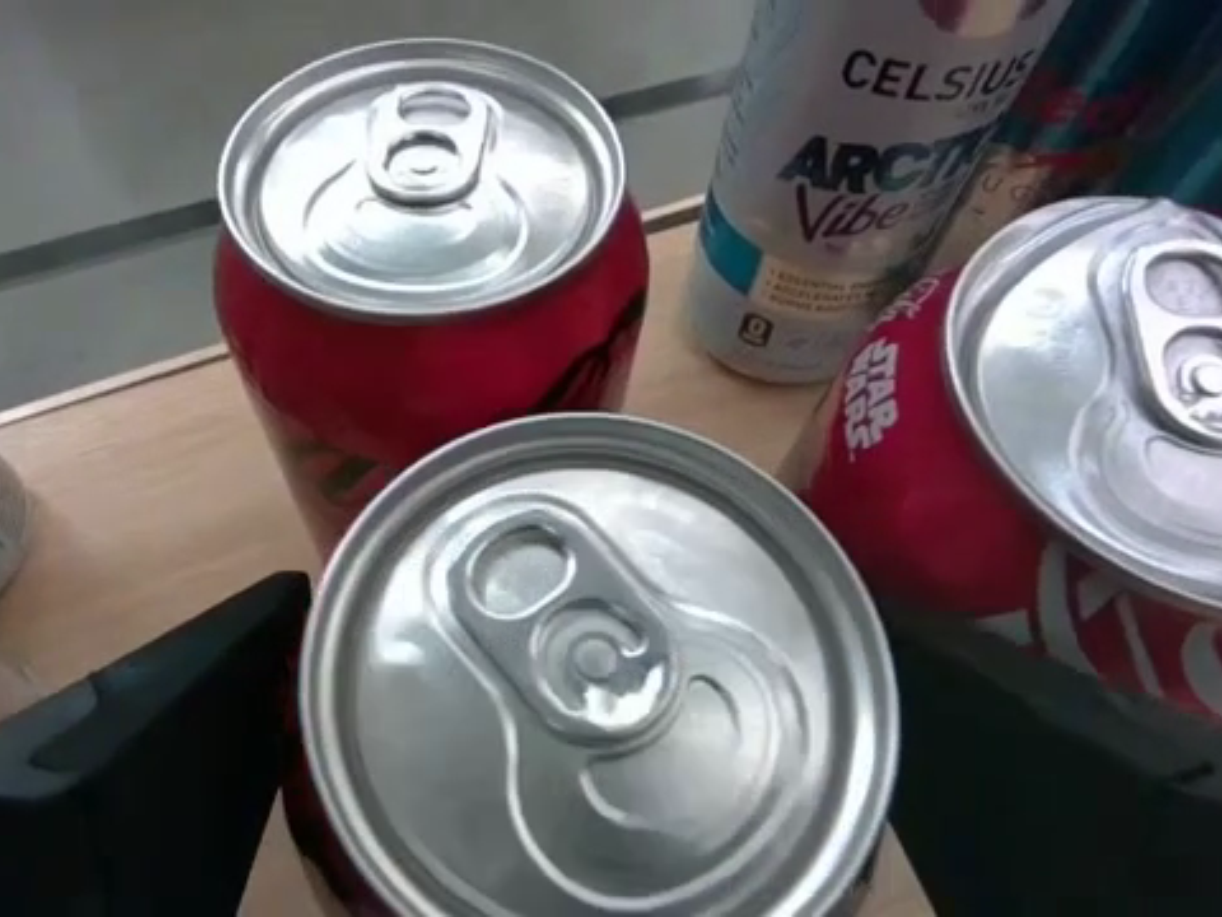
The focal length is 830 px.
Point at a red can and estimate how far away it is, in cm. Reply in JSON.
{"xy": [1042, 475], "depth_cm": 8.2}
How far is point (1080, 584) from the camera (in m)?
0.09
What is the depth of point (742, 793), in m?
0.07
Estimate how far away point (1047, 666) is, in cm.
7.7
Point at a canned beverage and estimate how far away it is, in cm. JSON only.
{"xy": [431, 271], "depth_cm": 9.9}
